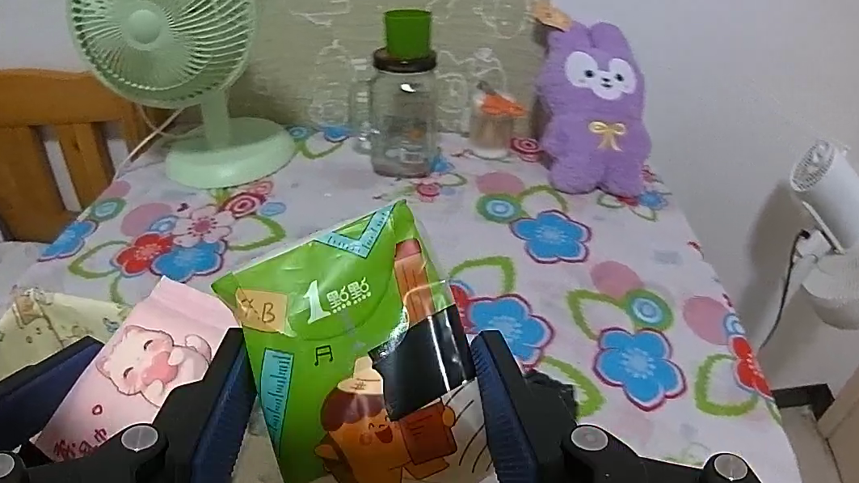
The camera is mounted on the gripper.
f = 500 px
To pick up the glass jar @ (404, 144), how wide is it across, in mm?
73 mm
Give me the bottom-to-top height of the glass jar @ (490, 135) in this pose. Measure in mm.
58 mm
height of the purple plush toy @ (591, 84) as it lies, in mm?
159 mm
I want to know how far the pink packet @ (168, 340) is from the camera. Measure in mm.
138 mm
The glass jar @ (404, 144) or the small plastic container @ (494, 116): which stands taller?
the glass jar
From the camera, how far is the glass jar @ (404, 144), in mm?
558 mm
